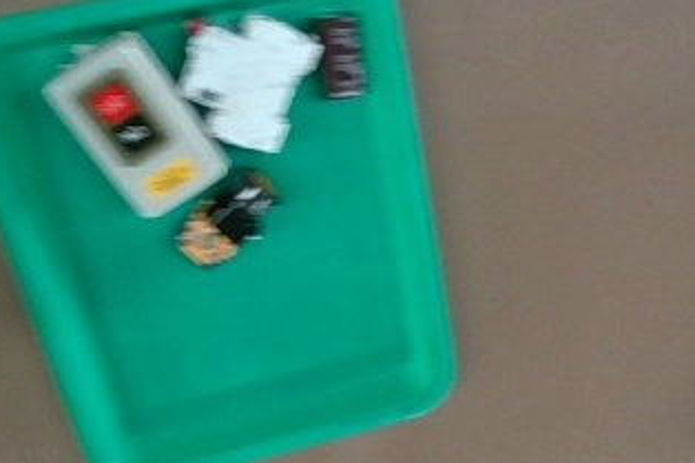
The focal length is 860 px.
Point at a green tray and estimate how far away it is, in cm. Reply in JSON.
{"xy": [195, 373], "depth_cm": 61.5}
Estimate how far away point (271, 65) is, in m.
0.52
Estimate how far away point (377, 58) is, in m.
0.55
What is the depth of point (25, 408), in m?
0.59
